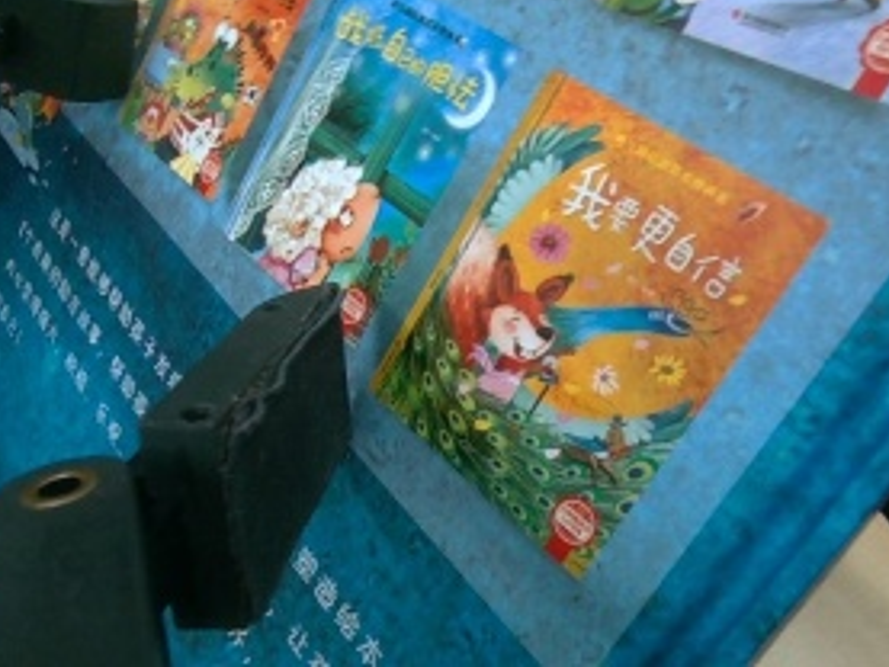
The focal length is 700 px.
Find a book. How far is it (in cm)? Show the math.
Pixel: (627, 254)
Edges: (470, 479), (692, 145)
Span in pixels = √((692 − 470)² + (479 − 145)²) = 401 px
Real span ≈ 5.1 cm
Distance = focal length × real span ÷ span in pixels = 700 × 5.1 ÷ 401 = 8.9 cm
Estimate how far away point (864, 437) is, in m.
0.078
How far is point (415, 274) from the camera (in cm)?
11.0
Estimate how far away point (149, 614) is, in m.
0.048
